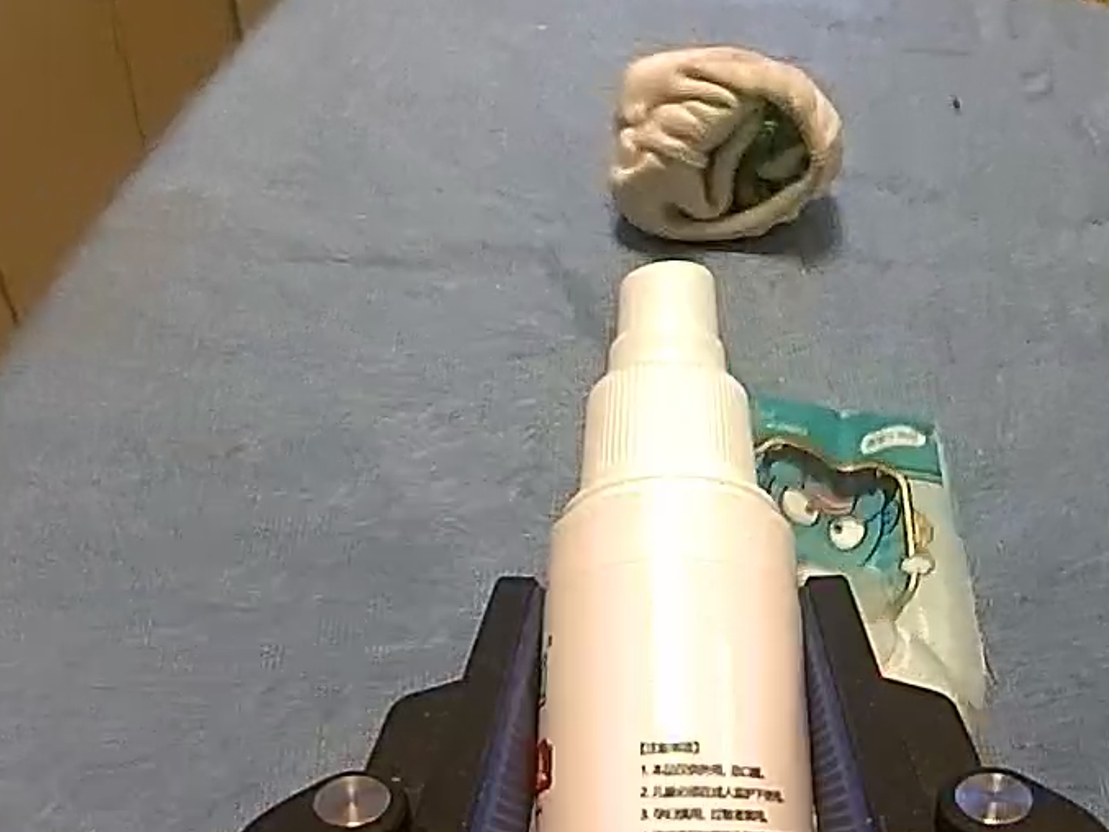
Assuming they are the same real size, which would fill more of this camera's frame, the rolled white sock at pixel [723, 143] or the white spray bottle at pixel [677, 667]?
The white spray bottle
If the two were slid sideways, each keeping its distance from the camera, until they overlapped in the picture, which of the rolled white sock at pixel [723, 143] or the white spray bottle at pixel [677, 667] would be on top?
The white spray bottle
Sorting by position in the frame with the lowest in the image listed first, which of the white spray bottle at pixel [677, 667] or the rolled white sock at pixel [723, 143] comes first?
The white spray bottle
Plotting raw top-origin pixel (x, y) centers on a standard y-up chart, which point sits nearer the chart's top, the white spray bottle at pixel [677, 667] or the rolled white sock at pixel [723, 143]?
The white spray bottle
